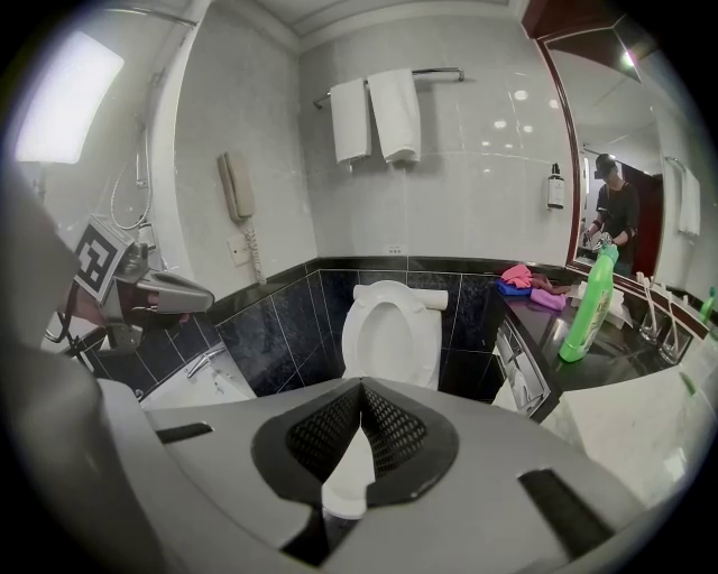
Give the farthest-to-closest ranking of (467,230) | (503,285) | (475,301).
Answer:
(475,301) > (467,230) > (503,285)

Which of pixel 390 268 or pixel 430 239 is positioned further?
pixel 390 268

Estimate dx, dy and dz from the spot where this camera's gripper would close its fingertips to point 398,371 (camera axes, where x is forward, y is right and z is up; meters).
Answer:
(0.473, 0.149, -0.250)

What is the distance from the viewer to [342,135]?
50.0 centimetres

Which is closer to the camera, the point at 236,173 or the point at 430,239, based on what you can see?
the point at 236,173

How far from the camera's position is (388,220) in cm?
66.5

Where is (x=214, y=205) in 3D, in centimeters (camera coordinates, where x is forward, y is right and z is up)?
(37.2, -42.0, 24.2)

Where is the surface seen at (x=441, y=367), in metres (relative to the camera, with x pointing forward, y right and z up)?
(0.851, 0.456, -0.439)

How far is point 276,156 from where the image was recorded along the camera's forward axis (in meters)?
0.536

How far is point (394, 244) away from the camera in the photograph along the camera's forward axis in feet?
2.288

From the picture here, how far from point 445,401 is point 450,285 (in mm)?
697

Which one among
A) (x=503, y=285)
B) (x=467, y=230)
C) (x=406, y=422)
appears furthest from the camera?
(x=467, y=230)

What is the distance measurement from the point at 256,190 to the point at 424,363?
84.0 centimetres

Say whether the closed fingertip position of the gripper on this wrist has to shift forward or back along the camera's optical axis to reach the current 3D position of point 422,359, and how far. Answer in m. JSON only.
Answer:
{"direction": "forward", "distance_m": 0.419}

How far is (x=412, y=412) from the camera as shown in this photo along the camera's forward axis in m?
0.062

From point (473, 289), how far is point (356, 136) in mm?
756

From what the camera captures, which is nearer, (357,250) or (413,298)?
(413,298)

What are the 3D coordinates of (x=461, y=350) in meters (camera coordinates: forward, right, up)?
(0.764, 0.518, -0.313)

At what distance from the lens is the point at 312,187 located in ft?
2.363

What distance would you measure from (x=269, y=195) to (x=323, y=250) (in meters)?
0.362

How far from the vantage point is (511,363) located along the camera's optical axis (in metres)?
0.360

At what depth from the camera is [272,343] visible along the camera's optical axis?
617mm

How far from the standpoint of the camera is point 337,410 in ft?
0.252

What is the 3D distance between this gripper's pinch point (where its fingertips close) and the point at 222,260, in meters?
0.530

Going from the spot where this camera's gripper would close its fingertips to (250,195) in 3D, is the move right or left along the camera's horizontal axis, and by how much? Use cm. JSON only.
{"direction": "left", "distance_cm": 32.0}

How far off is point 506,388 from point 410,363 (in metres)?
0.307

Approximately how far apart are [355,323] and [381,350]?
0.151 m
